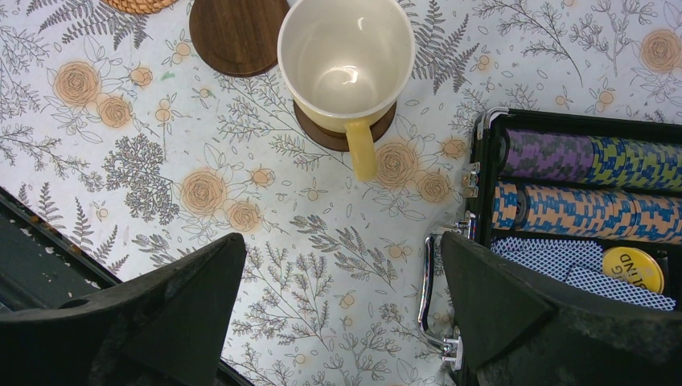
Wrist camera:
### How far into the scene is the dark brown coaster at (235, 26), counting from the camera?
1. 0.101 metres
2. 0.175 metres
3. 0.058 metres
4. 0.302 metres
4

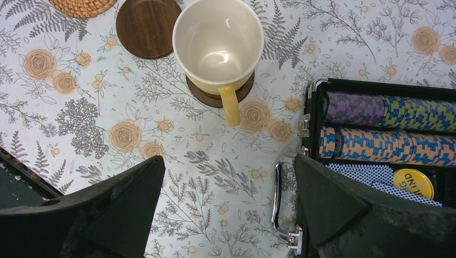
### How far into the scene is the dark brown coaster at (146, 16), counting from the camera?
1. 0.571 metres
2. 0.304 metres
2

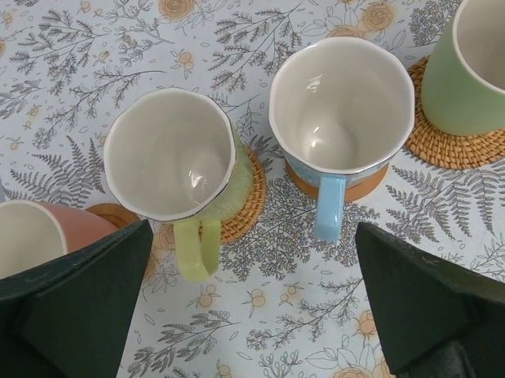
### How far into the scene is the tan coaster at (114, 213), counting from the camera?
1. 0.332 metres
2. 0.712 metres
1

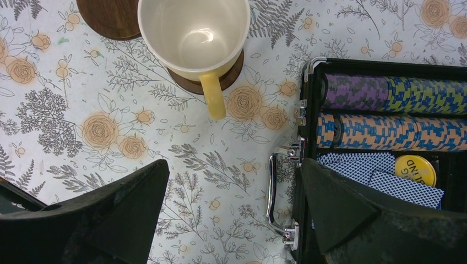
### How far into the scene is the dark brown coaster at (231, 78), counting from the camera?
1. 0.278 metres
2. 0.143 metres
1

